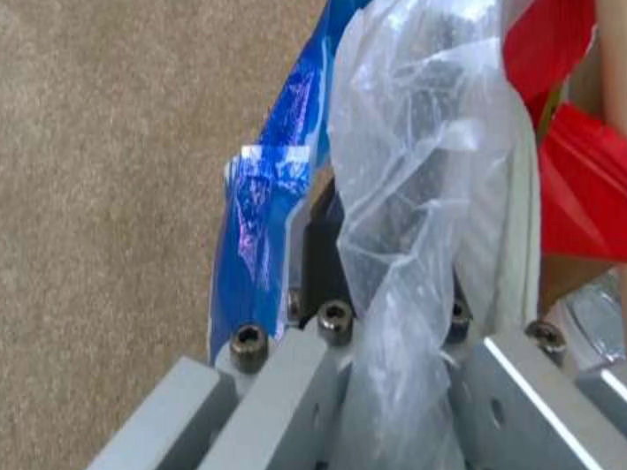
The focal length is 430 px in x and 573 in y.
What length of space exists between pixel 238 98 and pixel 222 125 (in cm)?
3.0

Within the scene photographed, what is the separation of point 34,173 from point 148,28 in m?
0.159

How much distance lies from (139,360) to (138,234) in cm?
8.5

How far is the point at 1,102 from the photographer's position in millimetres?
404

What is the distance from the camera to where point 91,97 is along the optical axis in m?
0.423

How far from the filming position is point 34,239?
375mm

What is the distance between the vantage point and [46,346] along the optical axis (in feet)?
1.158

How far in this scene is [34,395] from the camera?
13.44 inches

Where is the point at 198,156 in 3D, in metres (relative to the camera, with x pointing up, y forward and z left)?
(0.058, 0.427, 0.112)

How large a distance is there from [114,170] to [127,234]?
0.051 meters

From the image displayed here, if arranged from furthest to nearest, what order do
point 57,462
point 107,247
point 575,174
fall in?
point 107,247, point 57,462, point 575,174

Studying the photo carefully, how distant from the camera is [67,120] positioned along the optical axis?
41.2 centimetres

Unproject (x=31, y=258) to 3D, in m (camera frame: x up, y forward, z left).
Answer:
(-0.015, 0.371, 0.237)

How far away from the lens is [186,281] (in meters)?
0.390

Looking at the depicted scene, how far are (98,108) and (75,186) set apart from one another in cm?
6.5

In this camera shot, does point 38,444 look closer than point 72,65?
Yes

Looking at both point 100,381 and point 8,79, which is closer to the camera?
point 100,381

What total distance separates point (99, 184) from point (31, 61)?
0.122 m

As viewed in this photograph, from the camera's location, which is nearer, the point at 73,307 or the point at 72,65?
the point at 73,307

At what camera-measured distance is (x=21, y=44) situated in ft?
1.392

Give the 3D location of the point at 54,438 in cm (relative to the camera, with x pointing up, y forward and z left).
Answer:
(-11.6, 33.6, 19.6)

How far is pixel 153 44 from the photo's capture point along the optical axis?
0.454 metres

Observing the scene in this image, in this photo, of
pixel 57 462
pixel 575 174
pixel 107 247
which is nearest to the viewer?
pixel 575 174
